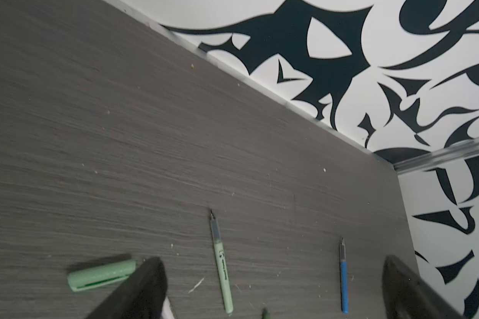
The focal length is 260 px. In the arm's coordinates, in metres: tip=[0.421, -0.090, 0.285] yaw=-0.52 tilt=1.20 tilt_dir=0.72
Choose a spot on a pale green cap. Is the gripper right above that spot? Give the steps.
Pale green cap: at (102, 272)
Where the gripper would land: (102, 305)
Gap right in the image ~ -0.011 m
Gap up in the image ~ 0.025 m
Image right, in the arm's axes = (cos(yaw), sin(yaw)) = (cos(-0.52), sin(-0.52)) = (0.868, -0.497)
Image up, in the arm's axes = (-sin(yaw), cos(yaw)) = (0.497, 0.868)
Move = gap right * image right + gap up * image up = -0.011 * (0.868, -0.497) + 0.025 * (0.497, 0.868) = (0.003, 0.027) m
New position = tip + move = (0.421, -0.090) + (0.003, 0.027) = (0.424, -0.063) m
Distance to move = sqrt(0.003**2 + 0.027**2) = 0.027 m
Lined up (within 0.02 m)? 0.027 >= 0.02, so no
